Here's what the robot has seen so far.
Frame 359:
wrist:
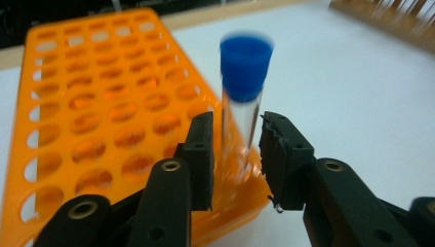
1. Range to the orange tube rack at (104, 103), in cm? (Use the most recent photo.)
It's about 15.0cm away.
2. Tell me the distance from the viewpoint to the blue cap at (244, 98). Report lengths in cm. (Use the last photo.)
Roughly 6.7cm from the viewpoint.
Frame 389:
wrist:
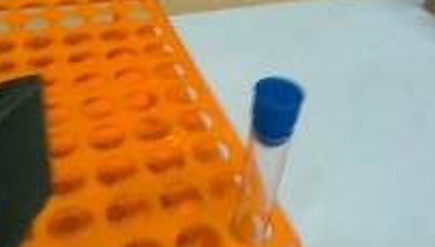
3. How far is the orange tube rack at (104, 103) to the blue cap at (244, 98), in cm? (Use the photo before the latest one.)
I get 11.9cm.
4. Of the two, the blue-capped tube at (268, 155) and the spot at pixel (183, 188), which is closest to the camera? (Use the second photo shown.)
Pretty sure it's the blue-capped tube at (268, 155).
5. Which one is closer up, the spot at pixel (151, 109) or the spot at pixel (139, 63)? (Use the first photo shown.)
That's the spot at pixel (151, 109).
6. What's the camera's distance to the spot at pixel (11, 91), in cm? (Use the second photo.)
8.0cm.
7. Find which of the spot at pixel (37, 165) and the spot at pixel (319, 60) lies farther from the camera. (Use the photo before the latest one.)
I think the spot at pixel (319, 60).
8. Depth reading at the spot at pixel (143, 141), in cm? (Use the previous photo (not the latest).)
Depth: 12.9cm.
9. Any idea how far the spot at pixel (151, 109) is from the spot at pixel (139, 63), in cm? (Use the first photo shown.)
They're about 5.6cm apart.
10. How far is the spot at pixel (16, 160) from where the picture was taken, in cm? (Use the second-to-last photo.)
Roughly 11.9cm from the viewpoint.
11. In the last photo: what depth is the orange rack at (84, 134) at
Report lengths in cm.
Around 22.3cm.
